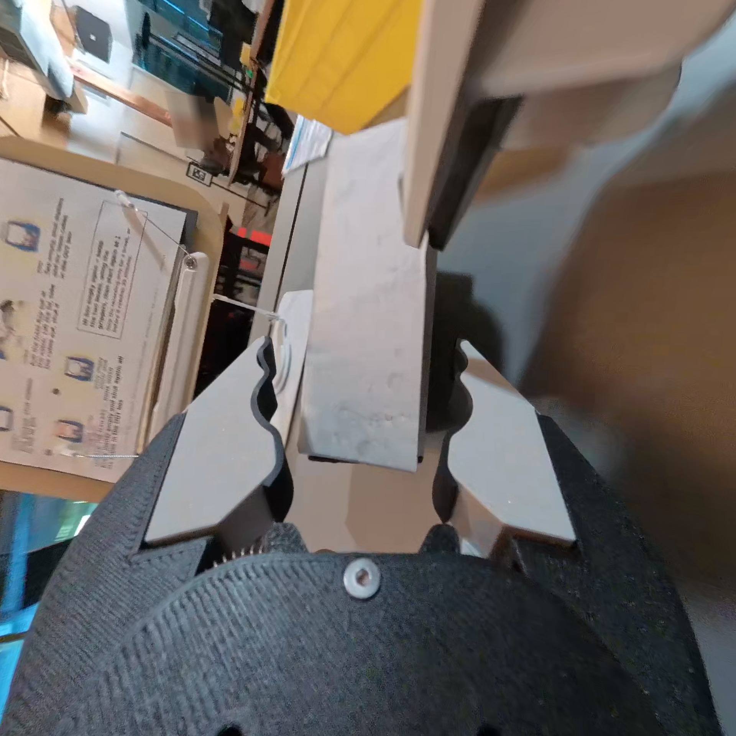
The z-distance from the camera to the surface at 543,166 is 15.7 centimeters.
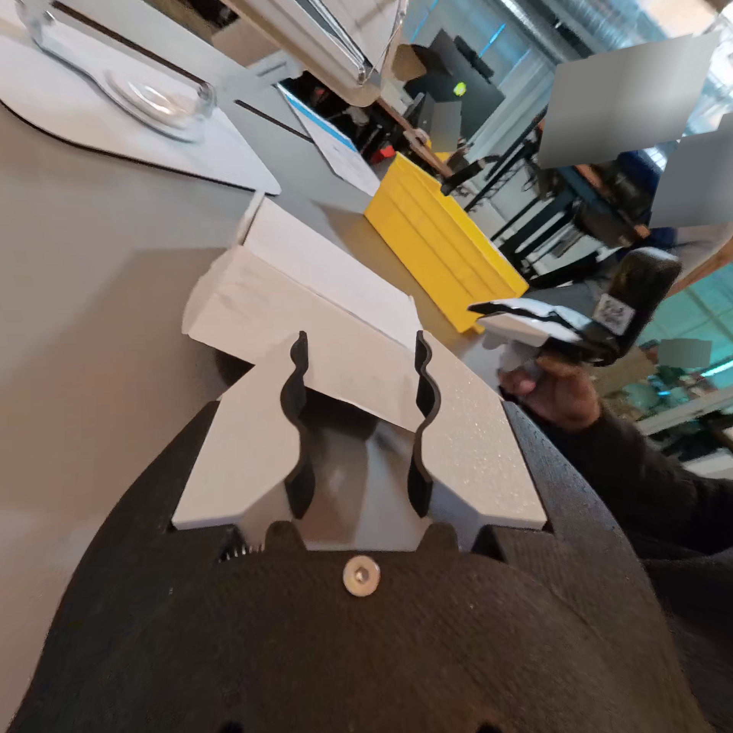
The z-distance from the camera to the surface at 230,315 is 13.7 centimeters.
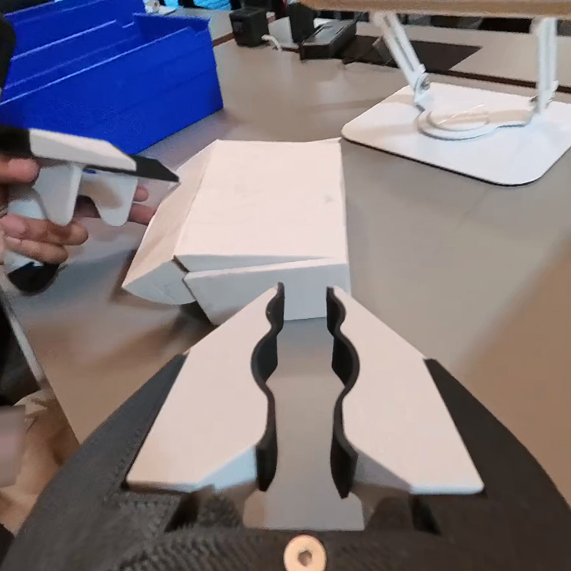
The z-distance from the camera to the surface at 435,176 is 34.1 centimeters.
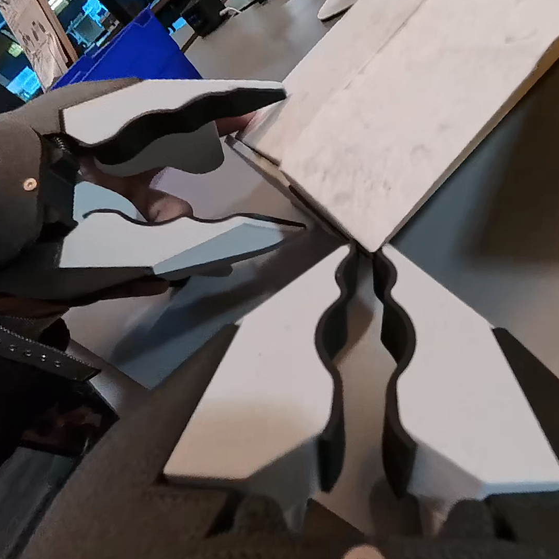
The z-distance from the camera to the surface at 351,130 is 14.2 centimeters.
